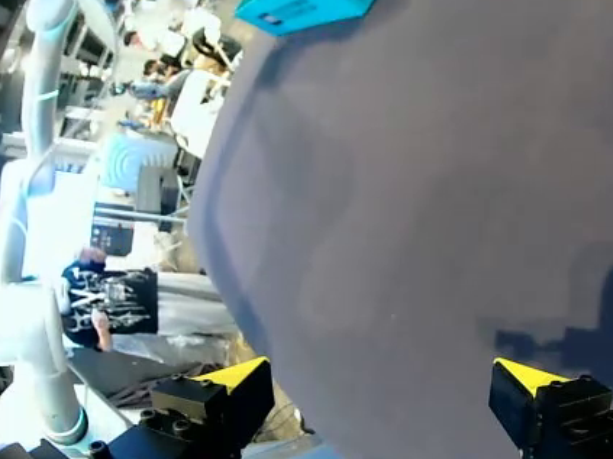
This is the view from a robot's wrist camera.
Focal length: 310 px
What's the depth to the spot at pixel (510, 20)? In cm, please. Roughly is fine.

23 cm, roughly.

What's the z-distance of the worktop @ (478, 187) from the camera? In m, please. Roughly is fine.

The worktop @ (478, 187) sits about 0.25 m away.

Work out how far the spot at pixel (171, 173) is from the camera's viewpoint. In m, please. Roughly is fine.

I'd say 2.82 m.

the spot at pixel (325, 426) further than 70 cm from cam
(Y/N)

N.

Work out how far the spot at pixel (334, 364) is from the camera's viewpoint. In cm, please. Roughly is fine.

38 cm.

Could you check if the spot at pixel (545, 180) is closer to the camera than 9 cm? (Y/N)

N.

